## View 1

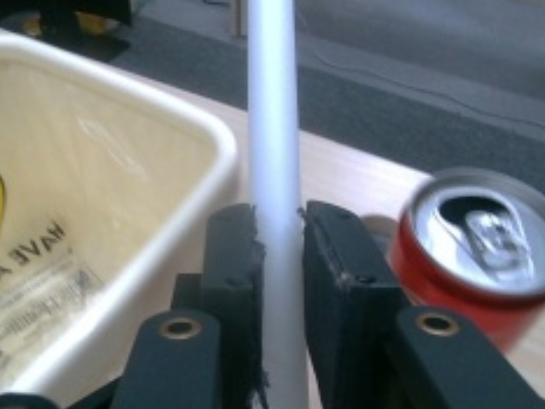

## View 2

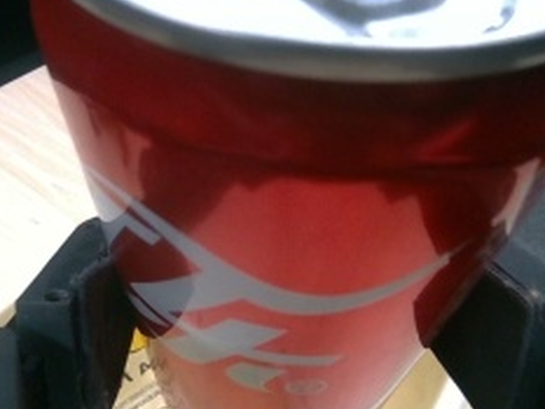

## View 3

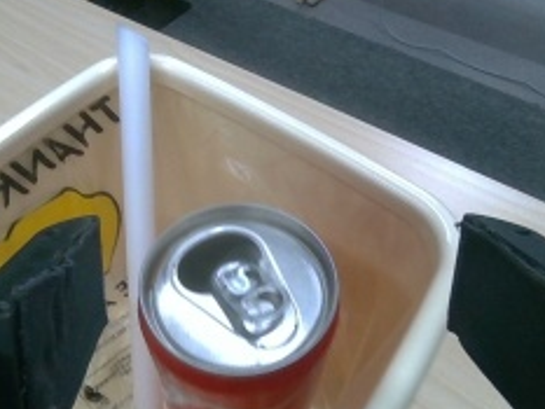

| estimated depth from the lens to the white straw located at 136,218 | 19.5cm |
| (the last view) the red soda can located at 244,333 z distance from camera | 13.2cm |
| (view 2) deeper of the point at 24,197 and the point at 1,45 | the point at 1,45 |
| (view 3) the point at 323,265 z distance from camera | 14.3cm |
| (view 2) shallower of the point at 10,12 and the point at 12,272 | the point at 12,272 |
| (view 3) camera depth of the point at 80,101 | 19.3cm |
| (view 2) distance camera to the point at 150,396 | 30.8cm |
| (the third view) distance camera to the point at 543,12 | 174.7cm |
